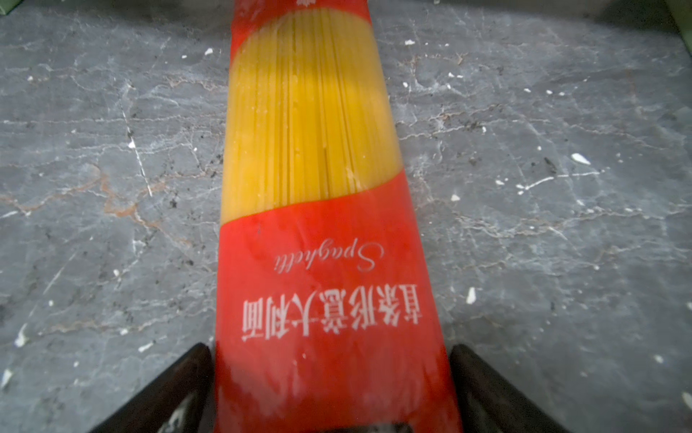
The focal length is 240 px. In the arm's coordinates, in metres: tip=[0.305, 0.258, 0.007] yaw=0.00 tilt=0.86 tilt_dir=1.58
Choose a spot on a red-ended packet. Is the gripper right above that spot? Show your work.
Red-ended packet: pixel (332, 354)
Where the gripper would land: (328, 354)
Offset right in the image: about 0.002 m
Offset up in the image: about 0.002 m
Image right, in the arm's axes = (cos(yaw), sin(yaw)) = (cos(0.00), sin(0.00)) = (1.000, 0.000)
Image up, in the arm's axes = (-sin(yaw), cos(yaw)) = (0.000, 1.000)
Move = offset right * image right + offset up * image up = 0.002 * (1.000, 0.000) + 0.002 * (0.000, 1.000) = (0.002, 0.002) m
Goal = tip + move = (0.305, 0.258) + (0.002, 0.002) = (0.307, 0.260) m
Distance to move = sqrt(0.002^2 + 0.002^2) = 0.003 m
Lined up (within 0.02 m)? 0.003 < 0.02, so yes
